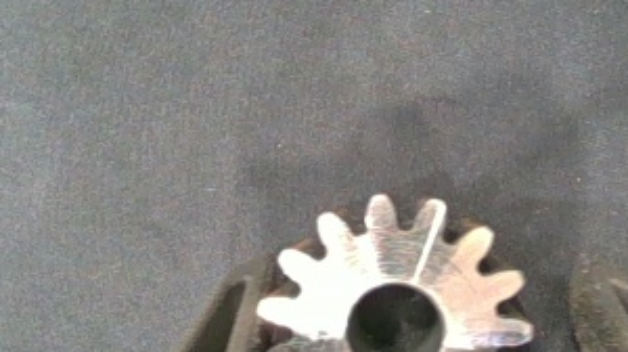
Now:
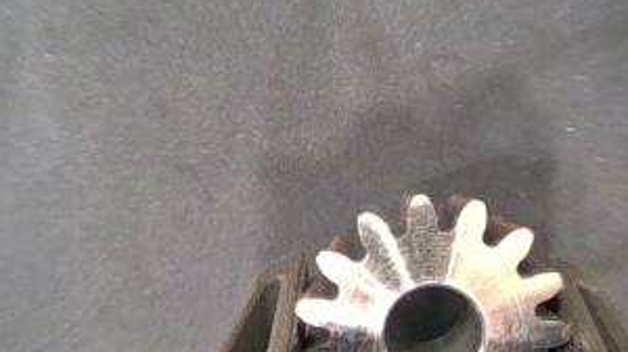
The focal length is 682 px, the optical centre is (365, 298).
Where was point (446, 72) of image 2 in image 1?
[437, 116]
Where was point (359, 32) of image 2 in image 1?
[339, 72]
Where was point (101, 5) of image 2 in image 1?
[53, 43]
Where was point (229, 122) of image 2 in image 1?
[194, 172]
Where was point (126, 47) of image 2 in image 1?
[81, 89]
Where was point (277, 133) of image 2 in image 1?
[248, 184]
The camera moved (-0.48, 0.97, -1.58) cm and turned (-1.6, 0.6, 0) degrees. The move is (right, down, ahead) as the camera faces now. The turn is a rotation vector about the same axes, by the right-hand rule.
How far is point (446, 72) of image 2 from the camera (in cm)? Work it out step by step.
Same point in image 1: (437, 116)
Lens distortion: small
With the camera's turn undone = (437, 116) rotated by (1.6, -0.6, 0) degrees = (430, 96)
Shift in y = 96 - 72 = 24 px
Pixels from centre = 96 - 298 = -202 px
Depth = (focal length * move down - pixels from centre * move ahead) / shift = (682 * 0.97 - (-202) * (-1.58)) / 24 = (661.54 - 319.16) / 24 = 342.38 / 24 = 14.3 cm
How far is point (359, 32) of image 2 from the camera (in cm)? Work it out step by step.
Same point in image 1: (339, 72)
Lens distortion: small
With the camera's turn undone = (339, 72) rotated by (1.6, -0.6, 0) degrees = (332, 51)
Shift in x = 332 - 359 = -27 px
Pixels from centre = 332 - 365 = -33 px
Depth = (focal length * move right - pixels from centre * move ahead) / shift = (682 * (-0.48) - (-33) * (-1.58)) / (-27) = (-327.36 - 52.14) / (-27) = -379.5 / (-27) = 14.1 cm
